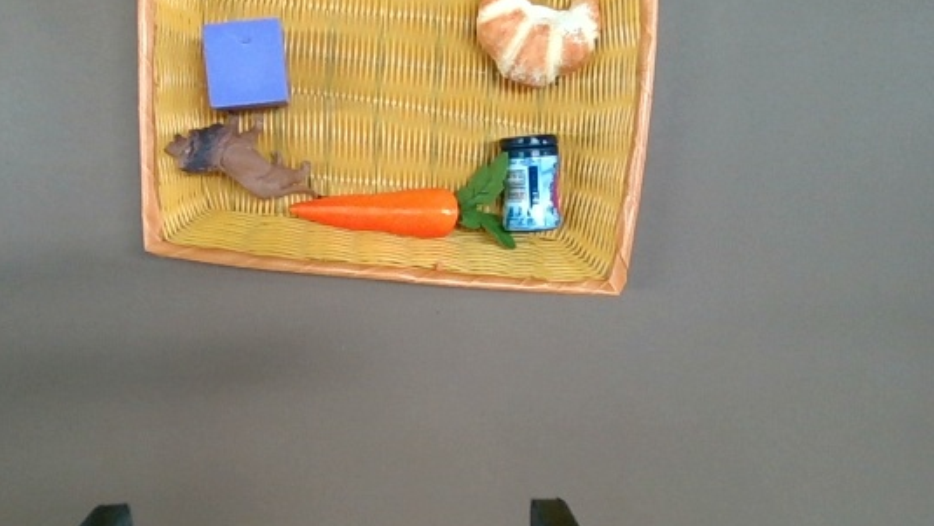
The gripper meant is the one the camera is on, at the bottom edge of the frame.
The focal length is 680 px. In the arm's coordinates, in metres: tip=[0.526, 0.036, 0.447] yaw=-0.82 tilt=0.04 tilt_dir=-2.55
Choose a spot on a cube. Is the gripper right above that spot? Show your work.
Cube: pixel (245, 56)
Spot straight below the gripper: (364, 262)
Offset right in the image ≈ -0.088 m
Offset up in the image ≈ 0.161 m
Image right, in the arm's axes = (cos(yaw), sin(yaw)) = (cos(-0.82), sin(-0.82)) = (0.682, -0.731)
Image up, in the arm's axes = (-sin(yaw), cos(yaw)) = (0.731, 0.682)
Move = offset right × image right + offset up × image up = -0.088 × (0.682, -0.731) + 0.161 × (0.731, 0.682) = (0.058, 0.174) m
Goal = tip + move = (0.526, 0.036) + (0.058, 0.174) = (0.584, 0.210) m
Length of the move = √(0.058² + 0.174²) = 0.183 m
Lined up (within 0.02 m)? 0.183 ≥ 0.02, so no
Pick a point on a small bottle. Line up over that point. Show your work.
Small bottle: pixel (533, 208)
Spot straight below the gripper: (364, 262)
Offset right in the image ≈ 0.139 m
Offset up in the image ≈ 0.040 m
Image right, in the arm's axes = (cos(yaw), sin(yaw)) = (cos(-0.82), sin(-0.82)) = (0.682, -0.731)
Image up, in the arm's axes = (-sin(yaw), cos(yaw)) = (0.731, 0.682)
Move = offset right × image right + offset up × image up = 0.139 × (0.682, -0.731) + 0.040 × (0.731, 0.682) = (0.124, -0.074) m
Goal = tip + move = (0.526, 0.036) + (0.124, -0.074) = (0.650, -0.038) m
Length of the move = √(0.124² + (-0.074)²) = 0.144 m
Already lined up (within 0.02 m)? 0.144 ≥ 0.02, so no
